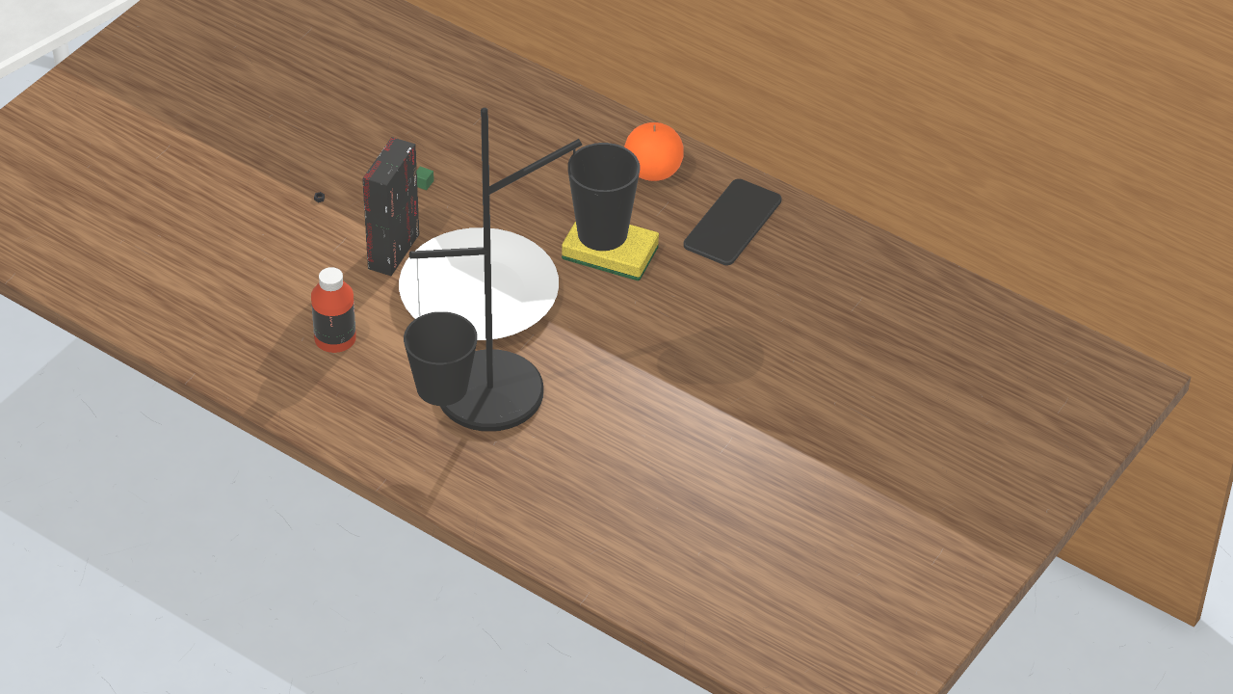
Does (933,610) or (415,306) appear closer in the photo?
(933,610)

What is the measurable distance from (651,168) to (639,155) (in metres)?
0.024

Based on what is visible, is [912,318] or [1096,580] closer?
[912,318]

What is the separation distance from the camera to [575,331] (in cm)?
402.0

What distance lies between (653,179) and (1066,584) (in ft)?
3.221

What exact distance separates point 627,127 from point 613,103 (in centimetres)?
5.4

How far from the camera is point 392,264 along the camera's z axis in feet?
13.369

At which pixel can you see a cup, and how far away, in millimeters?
(440, 356), 3837 millimeters

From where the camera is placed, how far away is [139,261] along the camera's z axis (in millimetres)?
4097

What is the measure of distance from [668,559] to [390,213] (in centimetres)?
61.3

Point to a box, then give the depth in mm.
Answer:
(391, 205), 4006 mm

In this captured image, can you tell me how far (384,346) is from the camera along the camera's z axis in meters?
3.996

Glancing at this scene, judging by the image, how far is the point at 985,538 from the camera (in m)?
3.785

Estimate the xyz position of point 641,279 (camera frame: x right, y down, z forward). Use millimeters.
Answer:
(32, -89, 4088)

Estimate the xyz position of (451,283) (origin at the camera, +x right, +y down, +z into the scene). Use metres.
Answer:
(-0.217, -0.083, 4.071)

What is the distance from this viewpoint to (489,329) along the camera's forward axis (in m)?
3.851

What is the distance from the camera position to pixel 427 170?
419.8 cm

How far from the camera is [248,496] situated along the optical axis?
477.2 centimetres
